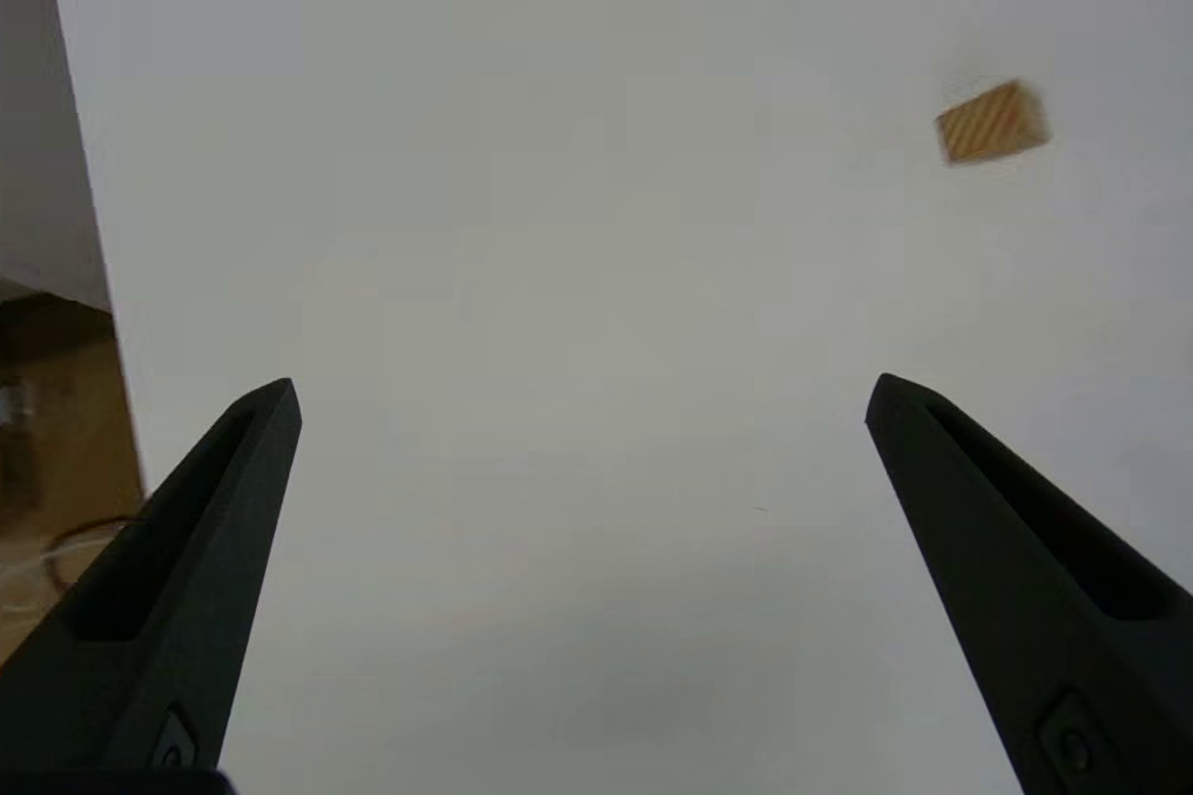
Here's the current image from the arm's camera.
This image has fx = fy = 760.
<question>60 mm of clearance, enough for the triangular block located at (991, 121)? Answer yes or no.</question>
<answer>Yes.</answer>
